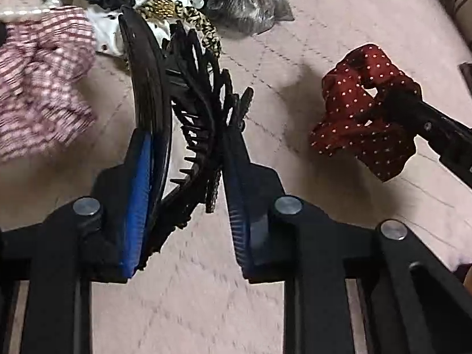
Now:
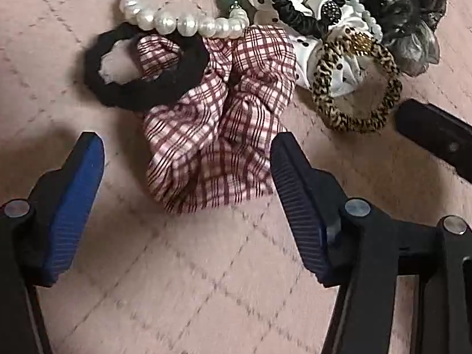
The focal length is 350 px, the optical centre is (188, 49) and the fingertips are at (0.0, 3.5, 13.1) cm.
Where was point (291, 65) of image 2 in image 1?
[87, 35]
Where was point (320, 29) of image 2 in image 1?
[124, 3]
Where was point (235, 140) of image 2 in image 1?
[26, 100]
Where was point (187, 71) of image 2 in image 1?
out of view
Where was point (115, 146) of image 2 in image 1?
out of view
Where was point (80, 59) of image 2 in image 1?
out of view
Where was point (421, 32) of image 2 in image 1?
out of view
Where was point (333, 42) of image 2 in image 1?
[138, 11]
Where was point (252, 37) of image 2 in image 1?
[48, 17]
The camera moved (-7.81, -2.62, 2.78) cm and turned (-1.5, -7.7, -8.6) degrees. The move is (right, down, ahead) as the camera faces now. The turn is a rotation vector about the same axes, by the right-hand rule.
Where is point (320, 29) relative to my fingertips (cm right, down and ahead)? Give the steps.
Same point in image 1: (124, 3)
Lens distortion: small
With the camera's turn undone = (124, 3) rotated by (1.5, 7.7, 8.6) degrees = (180, -11)
Parallax in x = 180 − 320 = -140 px
Pixels from centre = 180 − 188 = -8 px
Depth = (focal length × move right − pixels from centre × move ahead) / parallax = (350 × (-7.81) − (-8) × 2.78) / (-140) = (-2733.5 − (-22.24)) / (-140) = -2711.26 / (-140) = 19.4 cm
Right of the camera ≈ 7.7 cm
Down from the camera ≈ -1.2 cm
From the fingertips = (right, down, depth) − fingertips = (7.7, -1.2, 19.4) − (0.0, 3.5, 13.1) = (7.7, -4.7, 6.3) cm
Between the fingers? no
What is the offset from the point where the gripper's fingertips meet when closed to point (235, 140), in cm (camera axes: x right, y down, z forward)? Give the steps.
Same point in image 1: (26, 100)
Lens distortion: too large to triangulate
Depth by eye ≈ 13.5 cm
Right of the camera = (x − centre x) × depth / focal length = (235 − 188) × 13.5 / 350 = 1.8 cm
Down from the camera = (y − centre y) × depth / focal length = (140 − 49) × 13.5 / 350 = 3.5 cm
From the fingertips = (right, down, depth) − fingertips = (1.8, 3.5, 13.5) − (0.0, 3.5, 13.1) = (1.8, 0.0, 0.4) cm
Between the fingers? yes
